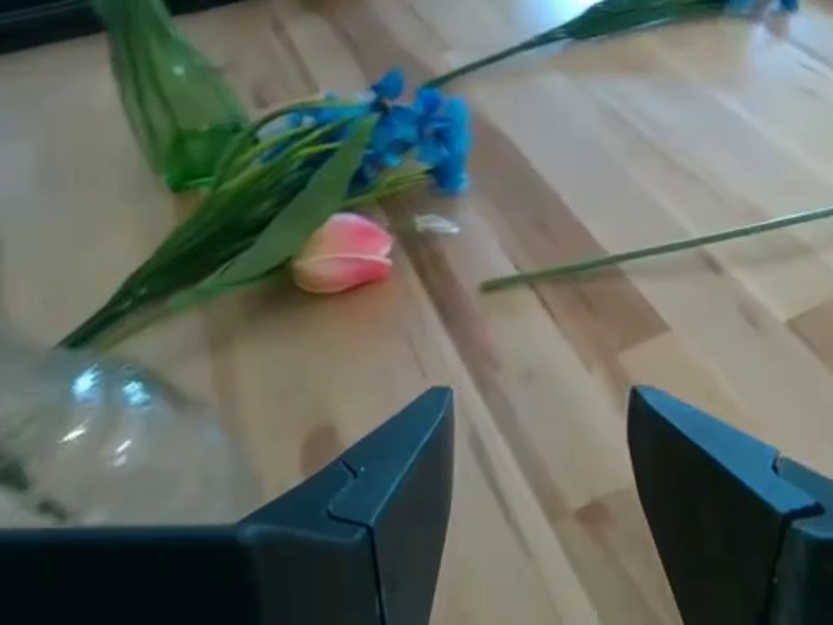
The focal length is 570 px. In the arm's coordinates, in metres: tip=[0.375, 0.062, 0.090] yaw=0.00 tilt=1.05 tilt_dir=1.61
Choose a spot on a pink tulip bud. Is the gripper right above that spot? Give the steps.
Pink tulip bud: pixel (341, 261)
Where the gripper would land: (552, 563)
Error right in the image ~ -0.086 m
Error up in the image ~ 0.121 m
Image right, in the arm's axes = (cos(yaw), sin(yaw)) = (cos(0.00), sin(0.00)) = (1.000, 0.000)
Image up, in the arm's axes = (-sin(yaw), cos(yaw)) = (0.000, 1.000)
Move = error right * image right + error up * image up = -0.086 * (1.000, 0.000) + 0.121 * (0.000, 1.000) = (-0.086, 0.121) m
Goal = tip + move = (0.375, 0.062) + (-0.086, 0.121) = (0.289, 0.183) m
Distance to move = sqrt((-0.086)**2 + 0.121**2) = 0.148 m
Lined up (within 0.02 m)? 0.148 >= 0.02, so no
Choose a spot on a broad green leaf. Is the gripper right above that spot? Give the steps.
Broad green leaf: pixel (318, 200)
Where the gripper would land: (552, 563)
Error right in the image ~ -0.089 m
Error up in the image ~ 0.127 m
Image right, in the arm's axes = (cos(yaw), sin(yaw)) = (cos(0.00), sin(0.00)) = (1.000, 0.000)
Image up, in the arm's axes = (-sin(yaw), cos(yaw)) = (0.000, 1.000)
Move = error right * image right + error up * image up = -0.089 * (1.000, 0.000) + 0.127 * (0.000, 1.000) = (-0.089, 0.127) m
Goal = tip + move = (0.375, 0.062) + (-0.089, 0.127) = (0.286, 0.189) m
Distance to move = sqrt((-0.089)**2 + 0.127**2) = 0.155 m
Lined up (within 0.02 m)? 0.155 >= 0.02, so no
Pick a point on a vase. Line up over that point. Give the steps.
Vase: pixel (186, 118)
Where the gripper would land: (552, 563)
Error right in the image ~ -0.182 m
Error up in the image ~ 0.214 m
Image right, in the arm's axes = (cos(yaw), sin(yaw)) = (cos(0.00), sin(0.00)) = (1.000, 0.000)
Image up, in the arm's axes = (-sin(yaw), cos(yaw)) = (0.000, 1.000)
Move = error right * image right + error up * image up = -0.182 * (1.000, 0.000) + 0.214 * (0.000, 1.000) = (-0.182, 0.214) m
Goal = tip + move = (0.375, 0.062) + (-0.182, 0.214) = (0.193, 0.276) m
Distance to move = sqrt((-0.182)**2 + 0.214**2) = 0.281 m
Lined up to begin with (within 0.02 m)? 0.281 >= 0.02, so no
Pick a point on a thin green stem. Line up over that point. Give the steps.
Thin green stem: pixel (823, 214)
Where the gripper would land: (552, 563)
Error right in the image ~ 0.146 m
Error up in the image ~ 0.165 m
Image right, in the arm's axes = (cos(yaw), sin(yaw)) = (cos(0.00), sin(0.00)) = (1.000, 0.000)
Image up, in the arm's axes = (-sin(yaw), cos(yaw)) = (0.000, 1.000)
Move = error right * image right + error up * image up = 0.146 * (1.000, 0.000) + 0.165 * (0.000, 1.000) = (0.146, 0.165) m
Goal = tip + move = (0.375, 0.062) + (0.146, 0.165) = (0.521, 0.227) m
Distance to move = sqrt(0.146**2 + 0.165**2) = 0.220 m
Lined up to begin with (within 0.02 m)? 0.220 >= 0.02, so no
